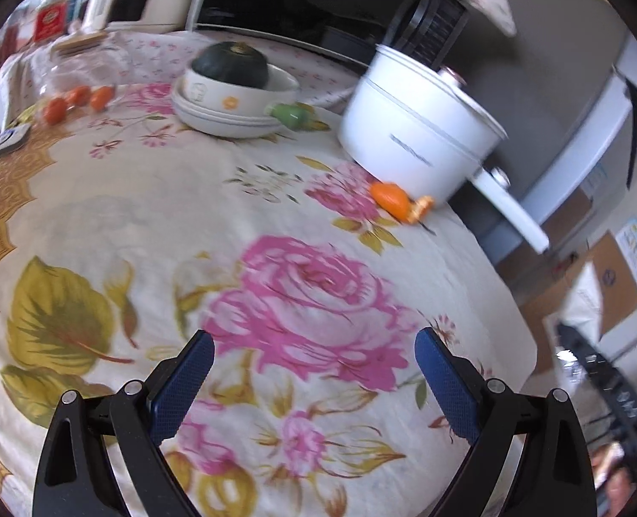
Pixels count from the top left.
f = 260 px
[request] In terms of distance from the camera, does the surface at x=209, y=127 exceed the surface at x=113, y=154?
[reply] yes
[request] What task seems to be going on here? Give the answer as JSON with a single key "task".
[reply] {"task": "handling vegetables and cookware on a table with a gripper"}
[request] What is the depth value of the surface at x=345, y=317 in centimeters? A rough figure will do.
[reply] 20
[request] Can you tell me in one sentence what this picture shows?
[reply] An open black gripper with blue pads is over a table with a flowered cloth, on which sit a white pot with a handle, a dark green squash in a white bowl, a few other vegetables and a clear jar.
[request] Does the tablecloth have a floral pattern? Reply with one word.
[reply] Yes
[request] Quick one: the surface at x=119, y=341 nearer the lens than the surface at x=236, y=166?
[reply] yes
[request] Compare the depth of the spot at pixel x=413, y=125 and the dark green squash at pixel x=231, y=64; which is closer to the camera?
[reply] dark green squash
